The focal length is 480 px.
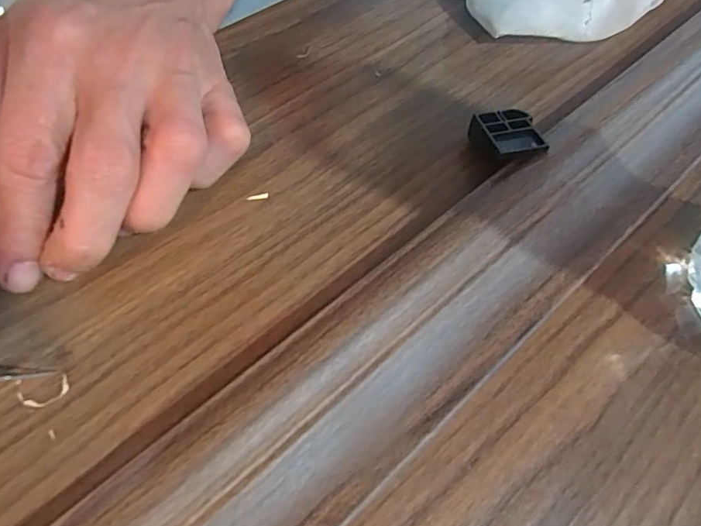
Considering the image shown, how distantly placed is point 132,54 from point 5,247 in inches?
2.94

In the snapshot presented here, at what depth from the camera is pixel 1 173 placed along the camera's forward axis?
143mm

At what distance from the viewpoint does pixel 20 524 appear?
13.0 centimetres

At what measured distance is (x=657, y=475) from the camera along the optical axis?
14.7cm

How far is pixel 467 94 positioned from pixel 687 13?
5.27 inches

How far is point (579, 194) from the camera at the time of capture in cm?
18.1

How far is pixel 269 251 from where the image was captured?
6.79 inches

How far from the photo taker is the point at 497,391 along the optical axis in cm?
15.4

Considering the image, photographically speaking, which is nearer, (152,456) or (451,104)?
(152,456)

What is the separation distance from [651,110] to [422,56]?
101 millimetres

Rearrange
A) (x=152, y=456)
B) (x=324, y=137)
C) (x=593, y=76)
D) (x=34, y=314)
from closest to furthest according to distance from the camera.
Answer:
(x=152, y=456)
(x=34, y=314)
(x=324, y=137)
(x=593, y=76)

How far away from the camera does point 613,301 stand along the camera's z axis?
17.0cm

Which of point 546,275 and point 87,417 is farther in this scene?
point 546,275

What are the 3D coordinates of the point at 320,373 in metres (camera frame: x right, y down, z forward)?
(-0.009, 0.030, 0.140)

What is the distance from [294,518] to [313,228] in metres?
0.091

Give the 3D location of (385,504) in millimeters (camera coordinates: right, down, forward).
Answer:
(9, 64, 139)

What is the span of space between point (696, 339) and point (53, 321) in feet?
0.685

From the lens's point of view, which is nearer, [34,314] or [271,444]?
[271,444]

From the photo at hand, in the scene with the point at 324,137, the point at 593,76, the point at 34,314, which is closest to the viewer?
the point at 34,314

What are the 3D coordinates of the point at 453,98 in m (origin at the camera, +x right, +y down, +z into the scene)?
(0.047, -0.075, 0.214)

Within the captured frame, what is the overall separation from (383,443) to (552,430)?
51 millimetres

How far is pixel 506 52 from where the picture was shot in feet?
0.765

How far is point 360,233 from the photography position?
0.583 feet
